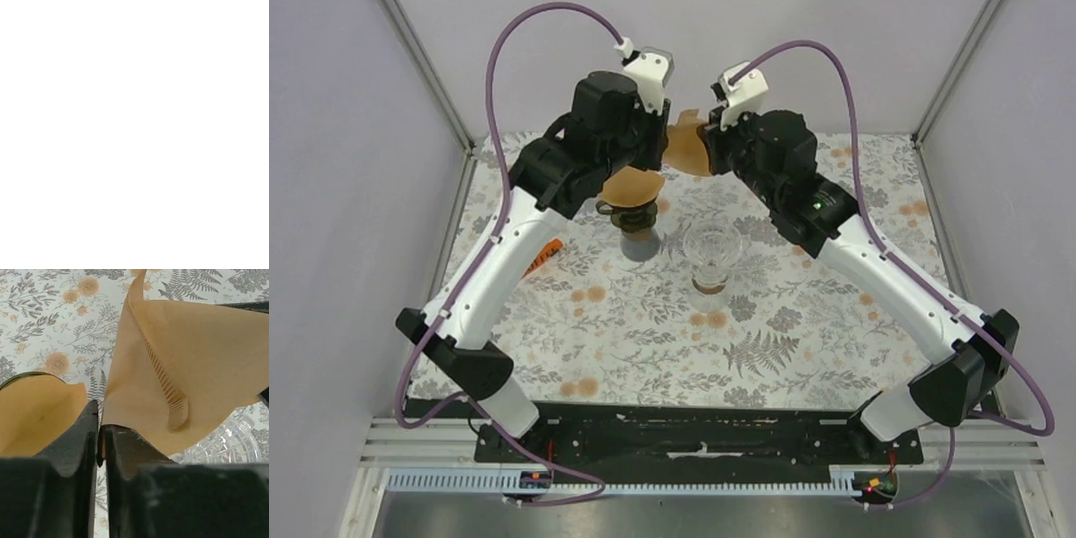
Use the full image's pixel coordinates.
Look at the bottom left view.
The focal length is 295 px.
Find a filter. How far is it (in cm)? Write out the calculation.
Position in the image: (213, 358)
Endpoints: (181, 450), (227, 307)
Apparent size = √((227 − 181)² + (450 − 307)²) = 150 px
Real size ≈ 6.7 cm
Distance = focal length × real size / apparent size = 295 × 6.7 / 150 = 13.2 cm
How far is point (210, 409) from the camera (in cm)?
12.0
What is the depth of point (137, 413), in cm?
12.9
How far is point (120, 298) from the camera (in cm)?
58.4
